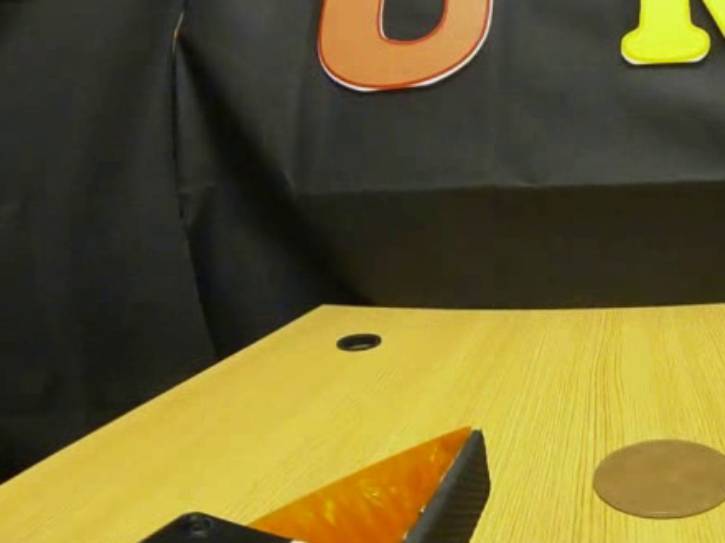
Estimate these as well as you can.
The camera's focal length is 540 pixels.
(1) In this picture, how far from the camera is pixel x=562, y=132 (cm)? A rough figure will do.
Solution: 56 centimetres.
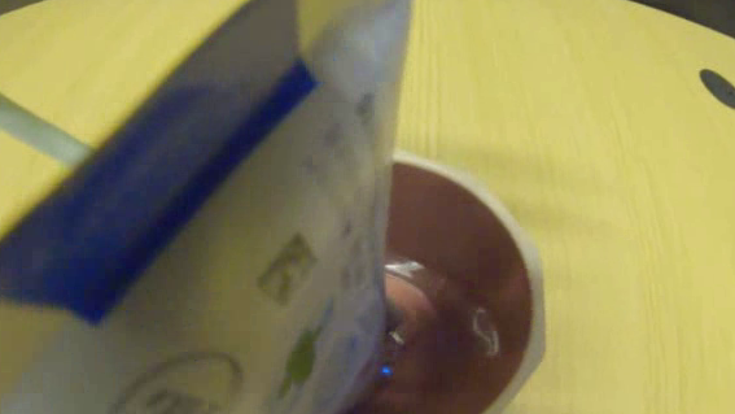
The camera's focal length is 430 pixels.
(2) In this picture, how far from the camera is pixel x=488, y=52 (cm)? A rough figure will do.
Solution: 27 centimetres.
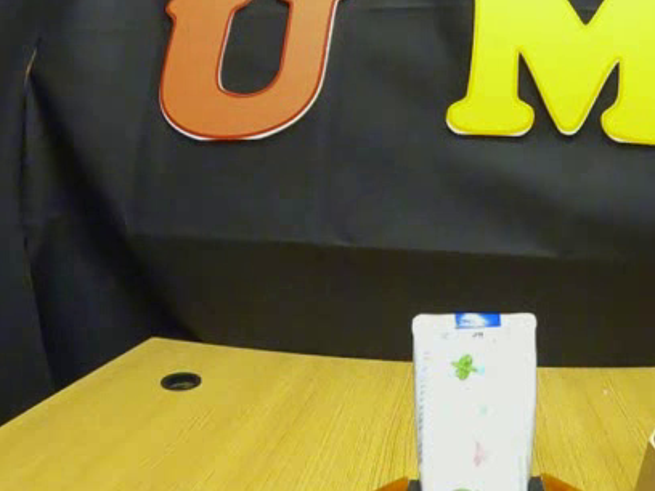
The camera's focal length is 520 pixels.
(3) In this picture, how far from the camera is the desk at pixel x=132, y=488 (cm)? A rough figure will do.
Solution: 37 centimetres.
